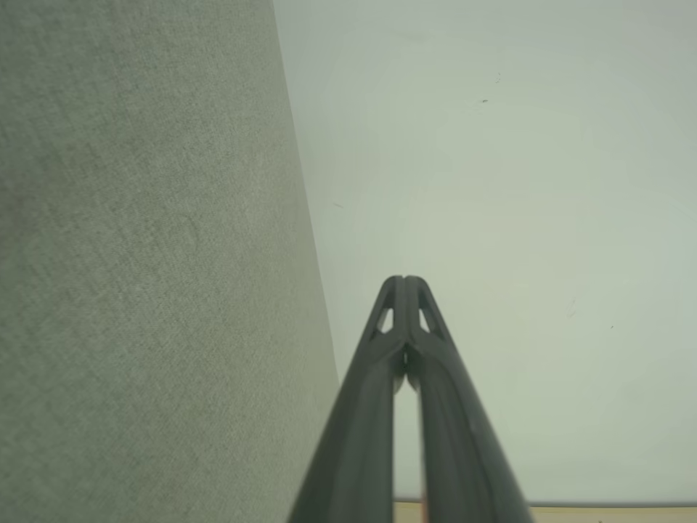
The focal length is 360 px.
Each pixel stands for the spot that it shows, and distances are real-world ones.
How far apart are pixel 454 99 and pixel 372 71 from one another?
0.401 feet

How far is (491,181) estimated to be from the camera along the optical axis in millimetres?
510

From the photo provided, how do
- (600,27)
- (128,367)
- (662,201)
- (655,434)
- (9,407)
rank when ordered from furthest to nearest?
(655,434), (662,201), (600,27), (128,367), (9,407)

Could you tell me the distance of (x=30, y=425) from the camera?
128 mm

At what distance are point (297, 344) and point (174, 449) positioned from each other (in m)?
0.198

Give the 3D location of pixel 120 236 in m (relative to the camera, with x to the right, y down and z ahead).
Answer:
(-0.100, -0.011, 0.164)

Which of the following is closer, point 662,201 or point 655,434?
point 662,201

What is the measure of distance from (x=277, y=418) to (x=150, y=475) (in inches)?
6.40

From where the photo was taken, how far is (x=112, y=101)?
0.518 feet

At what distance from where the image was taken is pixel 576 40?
41.6cm

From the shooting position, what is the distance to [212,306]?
230 millimetres

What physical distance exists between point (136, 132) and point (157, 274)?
0.067 meters

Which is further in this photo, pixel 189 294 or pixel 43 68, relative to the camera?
pixel 189 294

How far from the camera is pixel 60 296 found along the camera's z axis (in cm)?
13.8

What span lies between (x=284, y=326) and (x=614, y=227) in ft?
1.690

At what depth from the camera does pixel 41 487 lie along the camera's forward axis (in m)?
0.131

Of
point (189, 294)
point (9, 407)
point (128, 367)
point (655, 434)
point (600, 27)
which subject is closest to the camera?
point (9, 407)

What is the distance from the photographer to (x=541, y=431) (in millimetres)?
706

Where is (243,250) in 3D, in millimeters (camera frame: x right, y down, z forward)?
(-77, -8, 269)

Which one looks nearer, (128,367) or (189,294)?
(128,367)

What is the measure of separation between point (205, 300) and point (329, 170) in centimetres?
37.4

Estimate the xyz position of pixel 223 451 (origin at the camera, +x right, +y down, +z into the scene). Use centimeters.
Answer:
(-8.7, 13.2, 24.4)

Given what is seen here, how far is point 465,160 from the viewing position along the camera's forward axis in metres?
0.506
